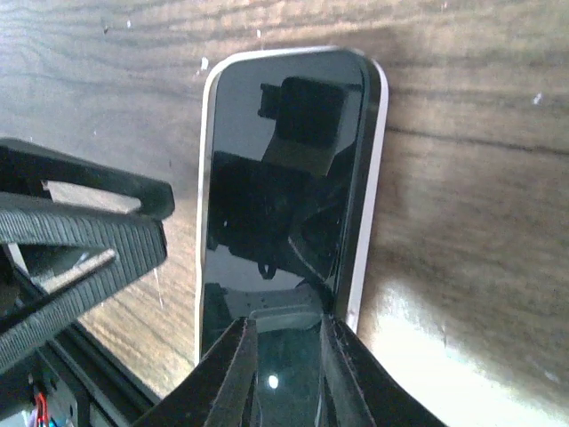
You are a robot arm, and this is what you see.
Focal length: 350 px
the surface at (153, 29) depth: 17.7 centimetres
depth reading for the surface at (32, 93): 28.1 centimetres
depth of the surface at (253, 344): 8.9 centimetres
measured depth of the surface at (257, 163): 13.0 centimetres
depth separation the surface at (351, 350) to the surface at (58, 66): 17.6 centimetres
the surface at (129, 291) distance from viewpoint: 22.2 centimetres
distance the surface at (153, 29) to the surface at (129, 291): 15.5 centimetres
